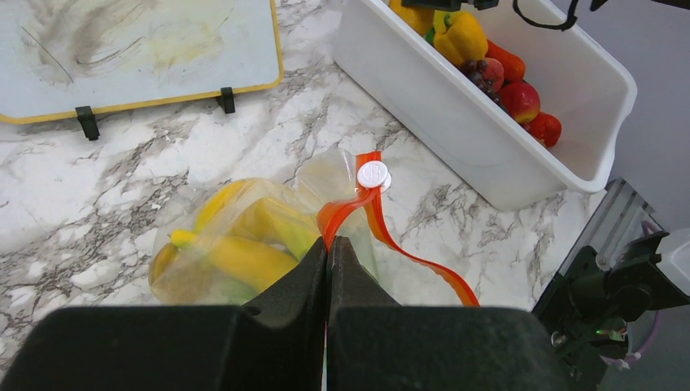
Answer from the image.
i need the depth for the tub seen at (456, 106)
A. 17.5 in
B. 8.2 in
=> A. 17.5 in
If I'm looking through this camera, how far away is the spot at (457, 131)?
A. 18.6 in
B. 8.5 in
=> A. 18.6 in
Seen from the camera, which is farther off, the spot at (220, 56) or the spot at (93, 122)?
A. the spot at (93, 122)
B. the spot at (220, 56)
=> B. the spot at (220, 56)
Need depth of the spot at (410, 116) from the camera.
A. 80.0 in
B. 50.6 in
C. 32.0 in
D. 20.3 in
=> D. 20.3 in
